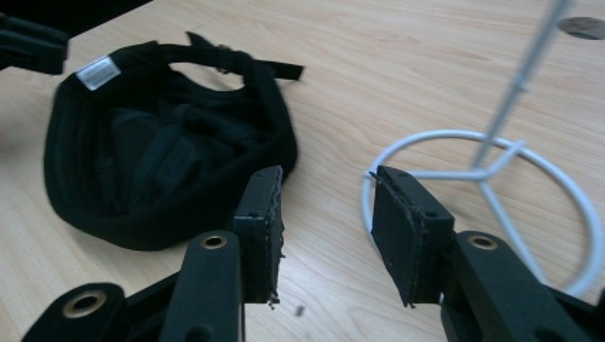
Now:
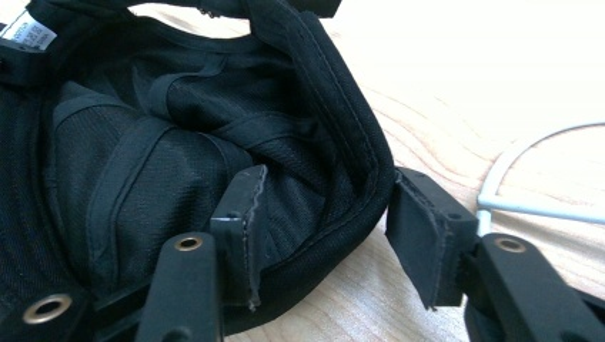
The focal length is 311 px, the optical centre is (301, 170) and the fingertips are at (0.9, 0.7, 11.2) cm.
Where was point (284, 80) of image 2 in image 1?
[255, 110]
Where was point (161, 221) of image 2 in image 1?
[178, 181]
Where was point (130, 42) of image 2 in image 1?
[162, 86]
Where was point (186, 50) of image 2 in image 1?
[196, 94]
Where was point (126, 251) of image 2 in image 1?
[154, 196]
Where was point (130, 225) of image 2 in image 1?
[160, 183]
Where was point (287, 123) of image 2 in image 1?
[255, 130]
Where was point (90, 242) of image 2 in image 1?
[132, 193]
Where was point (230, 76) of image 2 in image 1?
[223, 106]
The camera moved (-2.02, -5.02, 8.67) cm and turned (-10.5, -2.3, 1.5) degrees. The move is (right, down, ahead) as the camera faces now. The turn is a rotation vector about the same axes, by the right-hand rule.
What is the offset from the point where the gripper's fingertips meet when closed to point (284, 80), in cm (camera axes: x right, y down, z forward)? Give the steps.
Match in image 1: (255, 110)
Lens distortion: small
Corrected for the turn = (255, 110) rotated by (10.5, 2.3, -1.5) degrees = (263, 50)
Shift in y = 50 - 80 = -30 px
Pixels from centre = 50 - 170 = -120 px
Depth = (focal length * move down - pixels from centre * move ahead) / shift = (311 * (-5.02) - (-120) * 8.67) / (-30) = (-1561.22 - (-1040.4)) / (-30) = -520.82 / (-30) = 17.4 cm
Right of the camera = (x - centre x) * depth / focal length = (284 - 301) * 17.4 / 311 = -1.0 cm
Down from the camera = (y - centre y) * depth / focal length = (80 - 170) * 17.4 / 311 = -5.0 cm
From the fingertips = (right, down, depth) - fingertips = (-1.0, -5.0, 17.4) - (0.9, 0.7, 11.2) = (-1.9, -5.7, 6.2) cm
If I closed now, would that point be between the fingertips? no
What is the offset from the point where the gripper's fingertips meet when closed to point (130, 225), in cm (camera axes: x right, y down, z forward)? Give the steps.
Match in image 1: (160, 183)
Lens distortion: small
Corrected for the turn = (160, 183) rotated by (10.5, 2.3, -1.5) degrees = (173, 129)
Shift in y = 129 - 225 = -96 px
Pixels from centre = 129 - 170 = -41 px
Depth = (focal length * move down - pixels from centre * move ahead) / shift = (311 * (-5.02) - (-41) * 8.67) / (-96) = (-1561.22 - (-355.47)) / (-96) = -1205.75 / (-96) = 12.6 cm
Right of the camera = (x - centre x) * depth / focal length = (130 - 301) * 12.6 / 311 = -6.9 cm
Down from the camera = (y - centre y) * depth / focal length = (225 - 170) * 12.6 / 311 = 2.2 cm
From the fingertips = (right, down, depth) - fingertips = (-6.9, 2.2, 12.6) - (0.9, 0.7, 11.2) = (-7.8, 1.5, 1.4) cm
If I closed now, would that point be between the fingertips? no
